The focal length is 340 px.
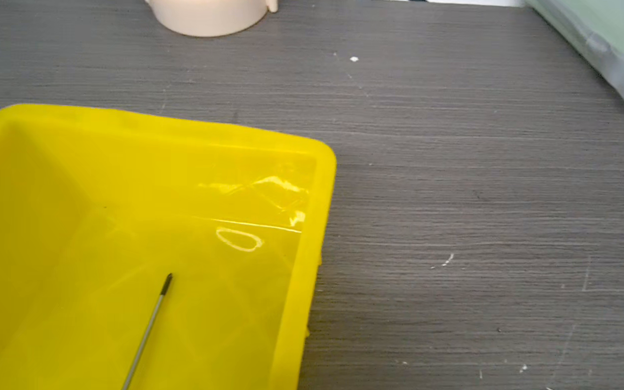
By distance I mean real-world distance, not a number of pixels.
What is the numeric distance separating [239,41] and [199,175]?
20.9 centimetres

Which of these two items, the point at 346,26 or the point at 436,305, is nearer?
the point at 436,305

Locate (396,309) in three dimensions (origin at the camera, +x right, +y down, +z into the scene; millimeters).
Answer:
(51, 65, 194)

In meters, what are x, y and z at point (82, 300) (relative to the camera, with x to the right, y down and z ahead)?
(-0.132, 0.058, 0.206)

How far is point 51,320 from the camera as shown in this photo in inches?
7.88

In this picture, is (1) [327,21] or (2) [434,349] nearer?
(2) [434,349]

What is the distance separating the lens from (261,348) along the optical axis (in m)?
0.185

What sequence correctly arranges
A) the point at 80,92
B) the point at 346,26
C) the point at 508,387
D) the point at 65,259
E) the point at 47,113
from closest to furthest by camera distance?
the point at 508,387
the point at 47,113
the point at 65,259
the point at 80,92
the point at 346,26

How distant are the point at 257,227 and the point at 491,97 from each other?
23.5 centimetres

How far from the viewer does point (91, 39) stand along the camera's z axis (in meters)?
0.371

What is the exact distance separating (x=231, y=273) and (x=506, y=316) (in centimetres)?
17.0

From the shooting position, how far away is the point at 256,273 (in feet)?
0.686

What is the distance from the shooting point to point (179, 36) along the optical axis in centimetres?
36.9

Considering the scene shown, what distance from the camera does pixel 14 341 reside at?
0.194 meters

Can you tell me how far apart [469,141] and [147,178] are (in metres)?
0.233

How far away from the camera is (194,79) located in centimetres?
32.8

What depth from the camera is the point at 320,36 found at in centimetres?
36.3

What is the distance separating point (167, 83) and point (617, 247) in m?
0.378

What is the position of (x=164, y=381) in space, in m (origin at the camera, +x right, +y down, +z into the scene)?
(-0.077, 0.093, 0.179)

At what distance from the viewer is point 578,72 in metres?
0.314

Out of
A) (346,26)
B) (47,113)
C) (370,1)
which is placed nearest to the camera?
(47,113)

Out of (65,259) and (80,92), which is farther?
(80,92)

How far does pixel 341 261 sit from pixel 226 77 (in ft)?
0.665
